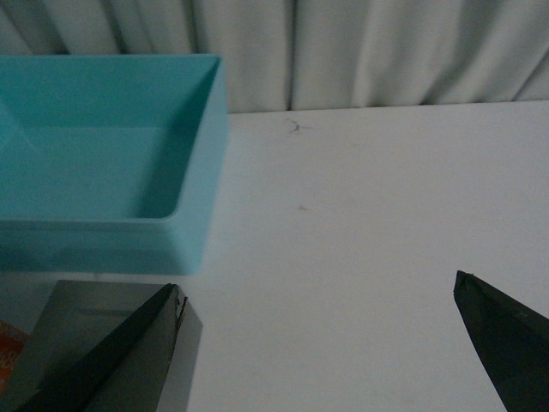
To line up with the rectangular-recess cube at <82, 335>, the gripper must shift left.
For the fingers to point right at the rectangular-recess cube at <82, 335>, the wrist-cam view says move down.
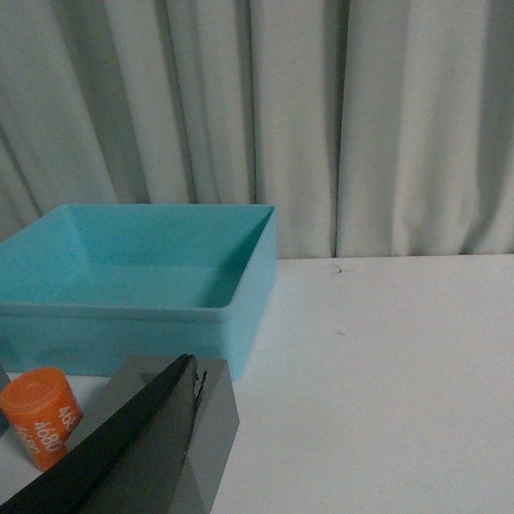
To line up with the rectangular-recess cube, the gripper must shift left.
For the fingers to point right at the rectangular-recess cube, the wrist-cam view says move down.
